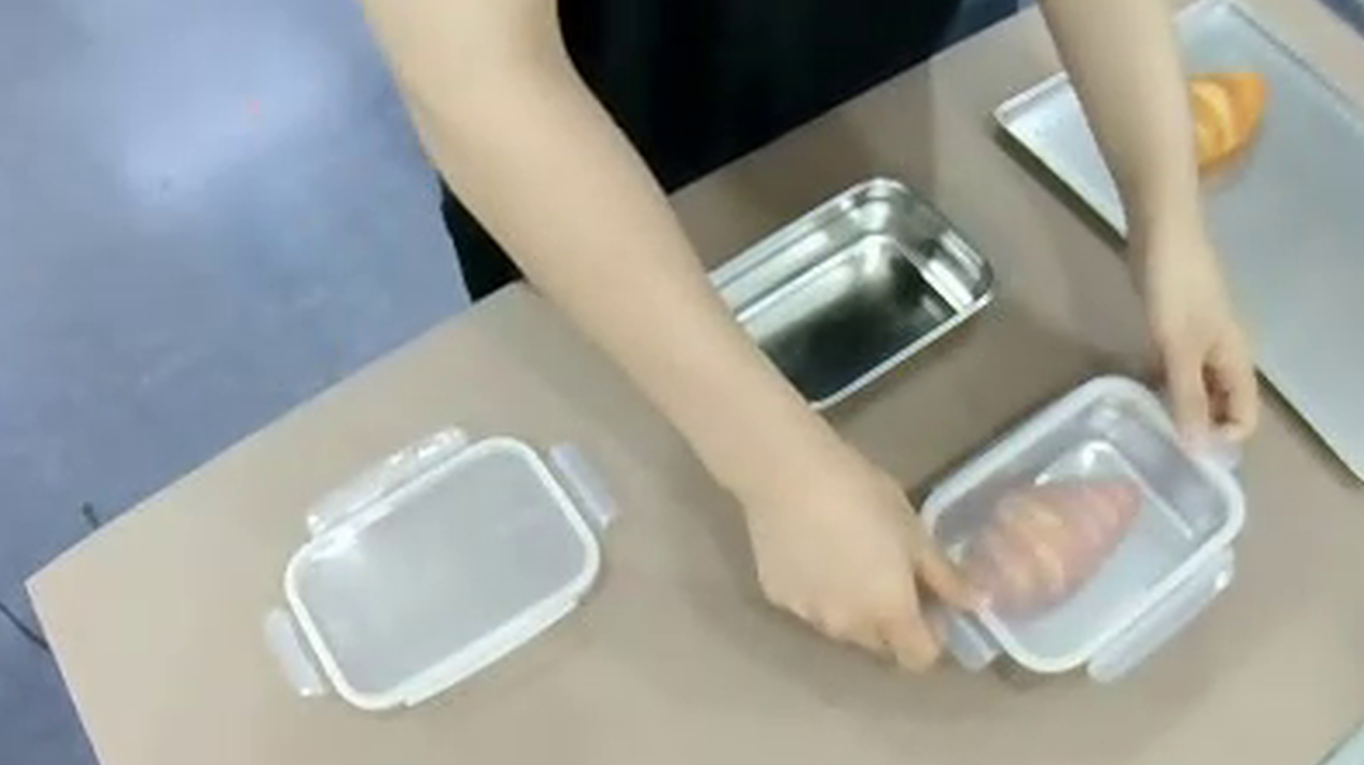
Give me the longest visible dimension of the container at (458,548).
9.3 inches end to end.
